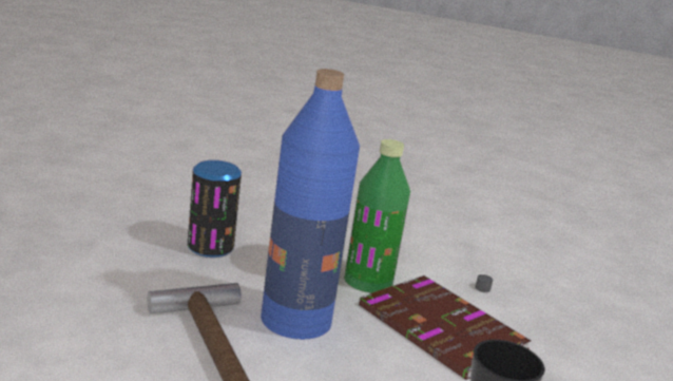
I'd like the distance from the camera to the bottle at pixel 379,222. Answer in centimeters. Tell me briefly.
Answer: 99.2 cm or so.
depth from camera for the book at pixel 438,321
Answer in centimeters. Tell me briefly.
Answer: Roughly 96.7 cm.
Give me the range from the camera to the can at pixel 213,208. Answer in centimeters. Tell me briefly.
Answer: Estimated at 102.6 cm.
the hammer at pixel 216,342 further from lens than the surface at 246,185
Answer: No
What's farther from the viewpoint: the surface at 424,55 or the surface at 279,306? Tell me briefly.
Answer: That's the surface at 424,55.
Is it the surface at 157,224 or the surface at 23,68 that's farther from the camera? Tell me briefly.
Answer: The surface at 23,68 is the farther one.
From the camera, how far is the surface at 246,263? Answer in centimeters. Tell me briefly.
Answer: Depth: 105.9 cm.
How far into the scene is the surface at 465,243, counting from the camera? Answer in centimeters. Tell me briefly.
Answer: 121.9 cm, roughly.
